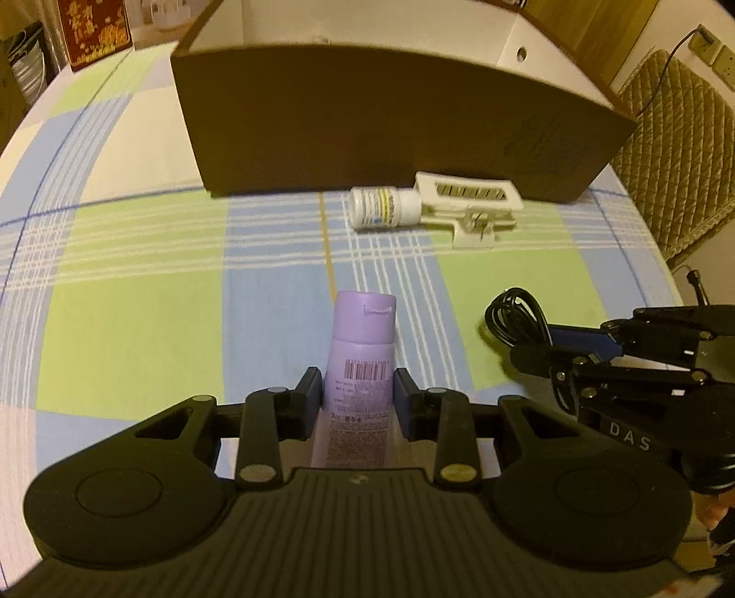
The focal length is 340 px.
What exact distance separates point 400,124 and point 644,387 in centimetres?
19.7

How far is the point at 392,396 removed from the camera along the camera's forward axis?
143mm

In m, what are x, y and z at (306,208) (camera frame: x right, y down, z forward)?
(-0.038, -0.062, 0.244)

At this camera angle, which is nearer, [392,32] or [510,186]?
[510,186]

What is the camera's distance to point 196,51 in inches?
5.16

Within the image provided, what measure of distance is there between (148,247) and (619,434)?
0.292m

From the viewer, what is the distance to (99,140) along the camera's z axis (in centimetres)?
25.1

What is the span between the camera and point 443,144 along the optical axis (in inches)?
8.52

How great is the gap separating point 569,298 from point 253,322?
23.7 cm

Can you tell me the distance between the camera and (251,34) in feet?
1.008

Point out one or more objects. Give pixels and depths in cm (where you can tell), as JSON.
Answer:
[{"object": "coiled black cable", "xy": [515, 315]}, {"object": "checked tablecloth", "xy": [138, 285], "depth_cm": 19.8}, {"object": "brown storage box", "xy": [391, 124], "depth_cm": 19.8}, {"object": "purple tube", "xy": [363, 364], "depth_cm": 13.8}]

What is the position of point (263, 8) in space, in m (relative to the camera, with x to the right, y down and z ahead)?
(-0.108, -0.321, 0.278)

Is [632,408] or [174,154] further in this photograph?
[174,154]

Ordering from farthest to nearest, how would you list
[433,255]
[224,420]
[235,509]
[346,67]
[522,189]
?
[522,189] > [433,255] > [346,67] > [224,420] > [235,509]

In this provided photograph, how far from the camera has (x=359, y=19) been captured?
30.9cm

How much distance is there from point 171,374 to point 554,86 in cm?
29.9

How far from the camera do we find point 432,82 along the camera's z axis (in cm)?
16.8

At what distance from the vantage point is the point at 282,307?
0.207 m
